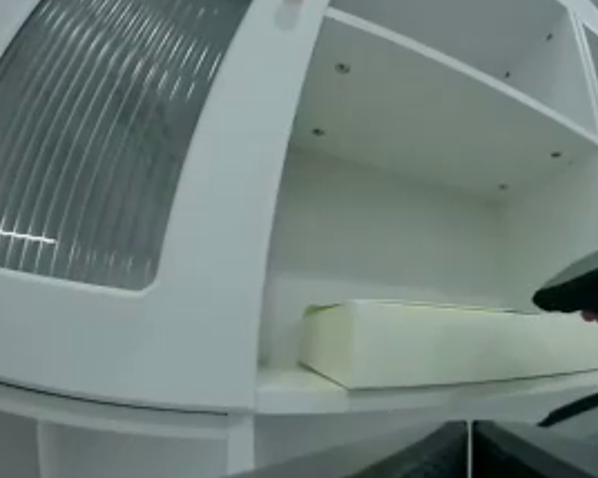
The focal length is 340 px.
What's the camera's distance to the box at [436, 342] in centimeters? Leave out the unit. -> 21.3
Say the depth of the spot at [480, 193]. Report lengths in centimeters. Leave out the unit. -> 52.8
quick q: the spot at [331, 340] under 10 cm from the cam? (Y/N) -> N
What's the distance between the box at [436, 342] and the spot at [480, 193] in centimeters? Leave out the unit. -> 41.5
